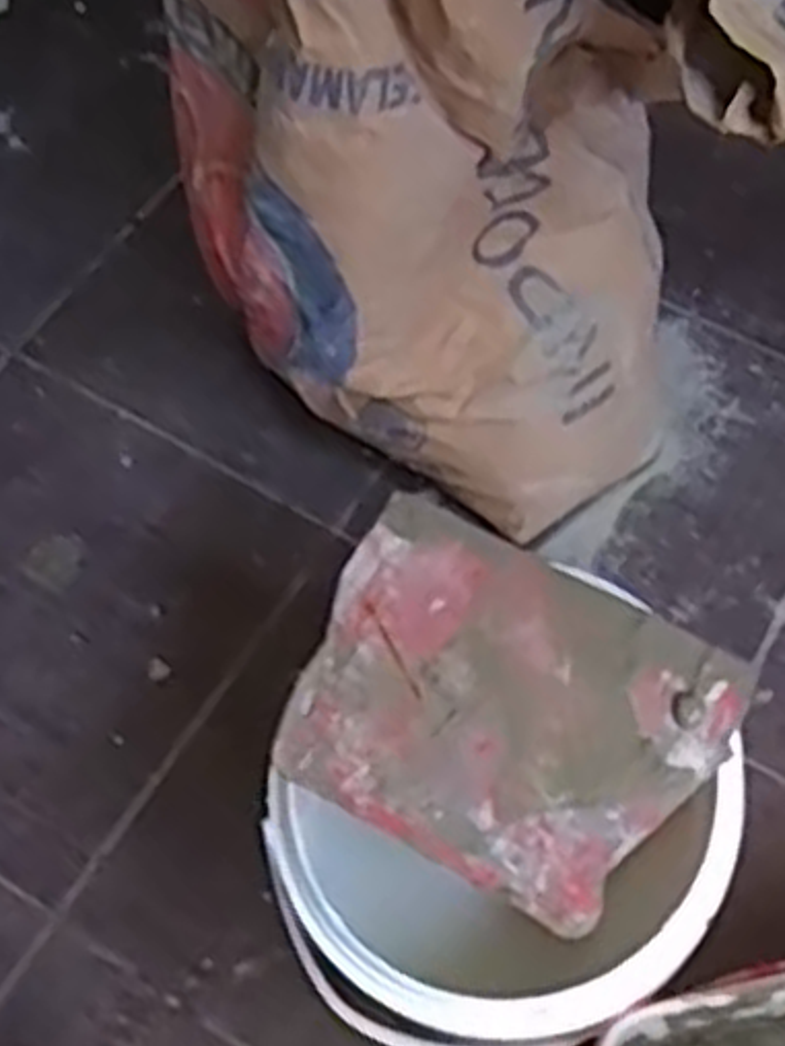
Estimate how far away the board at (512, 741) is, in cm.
54.3
